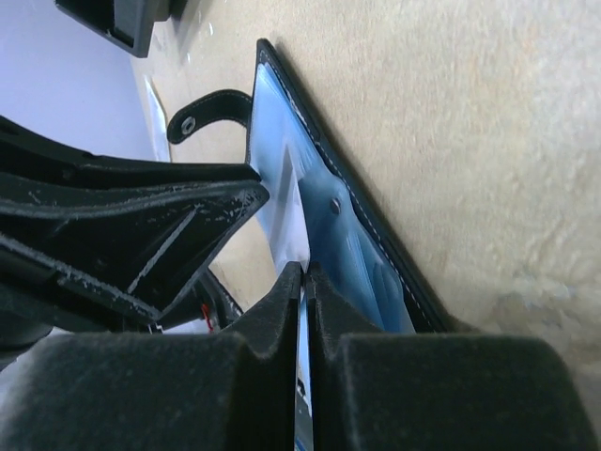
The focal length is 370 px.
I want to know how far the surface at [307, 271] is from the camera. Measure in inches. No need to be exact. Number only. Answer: 5
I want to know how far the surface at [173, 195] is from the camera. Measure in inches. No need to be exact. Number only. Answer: 6
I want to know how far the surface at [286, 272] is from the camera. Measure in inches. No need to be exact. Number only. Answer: 5
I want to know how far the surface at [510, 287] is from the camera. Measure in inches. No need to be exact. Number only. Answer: 3
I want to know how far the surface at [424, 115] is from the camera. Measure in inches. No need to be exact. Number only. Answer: 4
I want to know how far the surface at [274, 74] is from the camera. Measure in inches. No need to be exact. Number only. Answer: 6
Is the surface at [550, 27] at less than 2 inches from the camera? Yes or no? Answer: No
